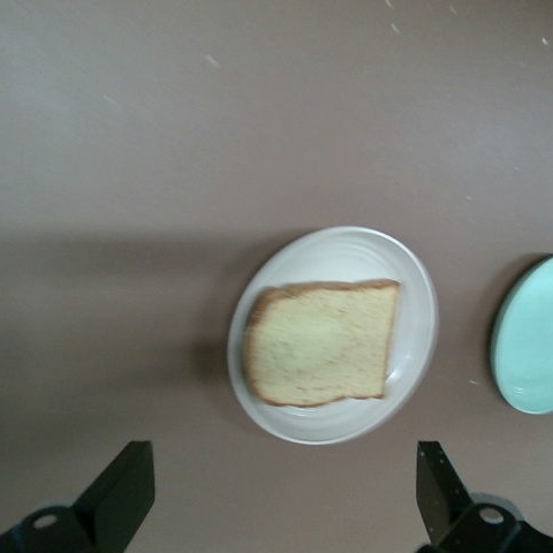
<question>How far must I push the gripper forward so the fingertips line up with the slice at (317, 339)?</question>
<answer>Roughly 225mm.</answer>
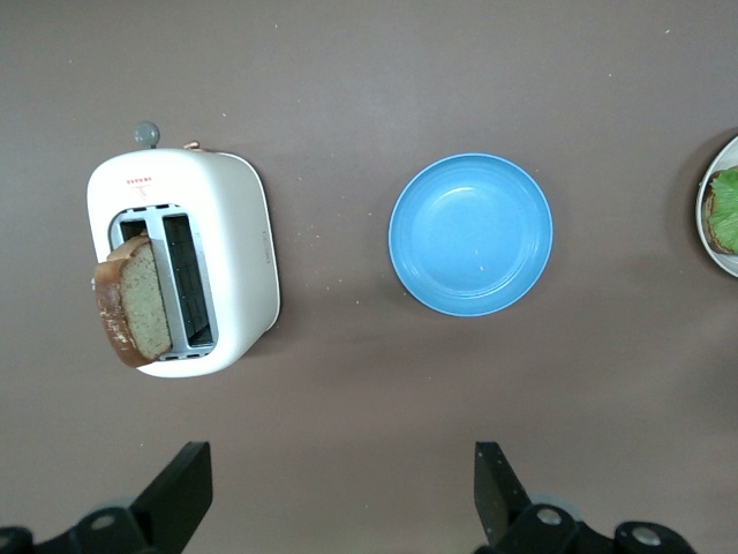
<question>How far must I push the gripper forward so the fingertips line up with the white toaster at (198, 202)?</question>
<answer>Roughly 256mm.</answer>
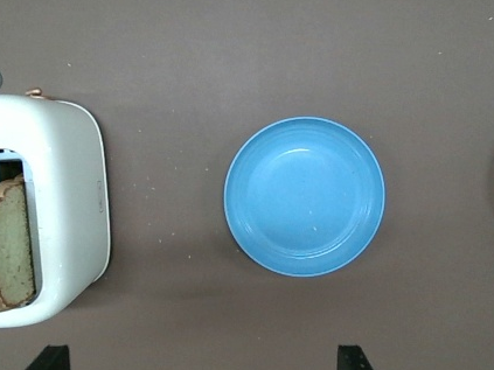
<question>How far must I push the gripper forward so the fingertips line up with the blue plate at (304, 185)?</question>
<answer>Roughly 413mm.</answer>
